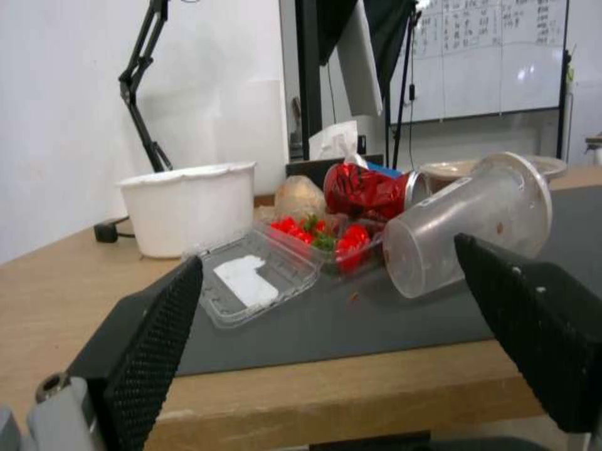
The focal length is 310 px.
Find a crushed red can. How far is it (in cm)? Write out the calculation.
Pixel: (356, 191)
Opposite edges: (371, 219), (378, 171)
Size in the image = √((378 - 371)² + (219 - 171)²) = 49 px
Physical size ≈ 5.6 cm
Depth = focal length × physical size / size in the image = 310 × 5.6 / 49 = 35.4 cm
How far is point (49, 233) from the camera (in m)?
0.80
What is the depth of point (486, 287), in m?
0.10
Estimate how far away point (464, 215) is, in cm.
26.0
